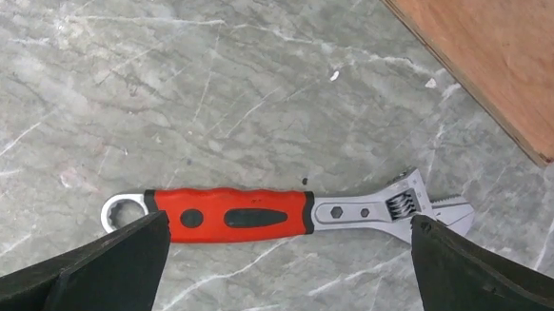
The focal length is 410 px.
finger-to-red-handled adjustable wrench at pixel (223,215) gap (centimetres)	12
